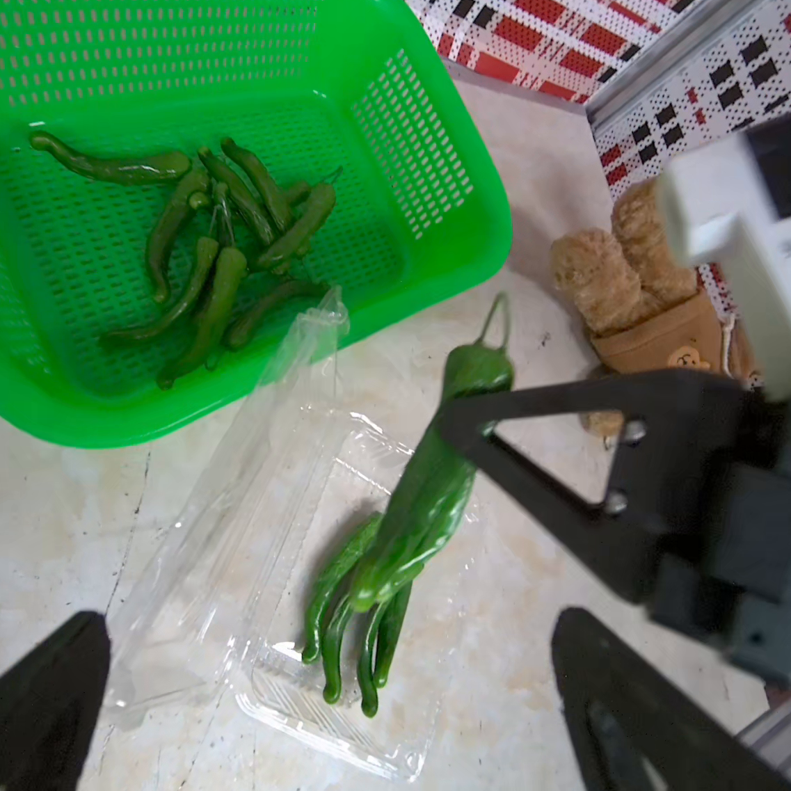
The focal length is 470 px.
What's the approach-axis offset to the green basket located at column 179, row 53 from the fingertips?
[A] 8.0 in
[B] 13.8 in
[B] 13.8 in
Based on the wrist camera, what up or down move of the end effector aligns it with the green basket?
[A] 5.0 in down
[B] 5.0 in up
[B] 5.0 in up
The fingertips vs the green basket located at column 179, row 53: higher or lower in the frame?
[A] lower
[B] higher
[A] lower
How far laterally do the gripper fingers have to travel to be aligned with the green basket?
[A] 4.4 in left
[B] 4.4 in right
[A] 4.4 in left
